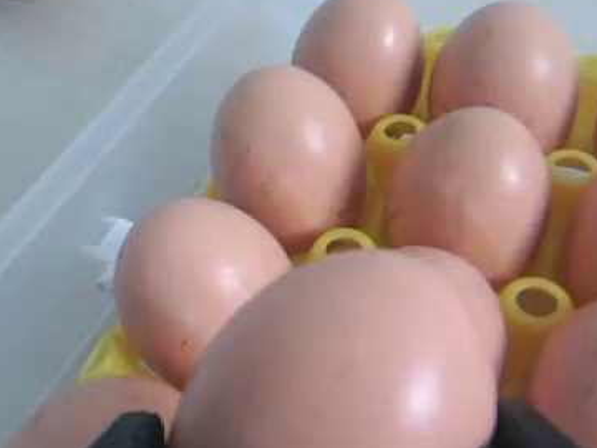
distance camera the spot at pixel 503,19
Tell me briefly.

Somewhere near 22.5 centimetres.

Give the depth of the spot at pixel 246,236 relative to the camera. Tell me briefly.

Close to 18.9 centimetres.

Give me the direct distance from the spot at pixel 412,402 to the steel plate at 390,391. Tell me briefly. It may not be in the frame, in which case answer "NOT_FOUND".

NOT_FOUND

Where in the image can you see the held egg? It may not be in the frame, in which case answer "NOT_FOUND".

330,428

